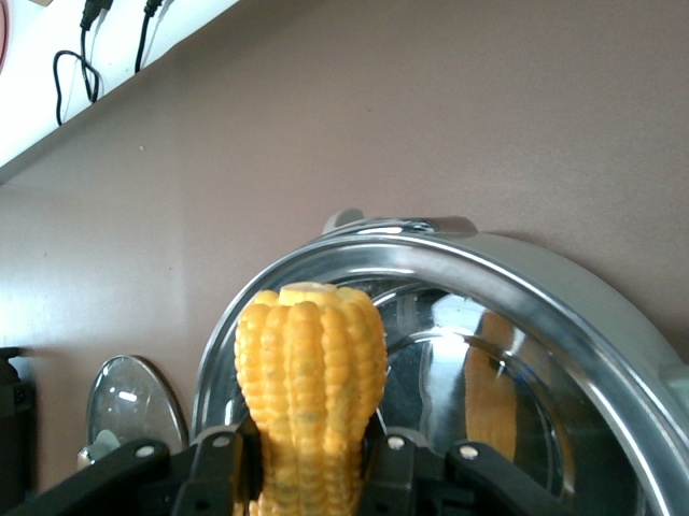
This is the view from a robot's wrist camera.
From this vantage point, how far off is the corn? Round it.
=> 0.12 meters.
What depth does the camera see the spot at (92, 372) at? Round it.
=> 0.61 meters.
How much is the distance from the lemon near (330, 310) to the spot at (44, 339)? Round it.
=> Not visible.
Give me the range from the camera to the spot at (492, 57). Round it.
=> 0.28 meters.
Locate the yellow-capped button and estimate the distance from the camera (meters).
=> Not in the image.
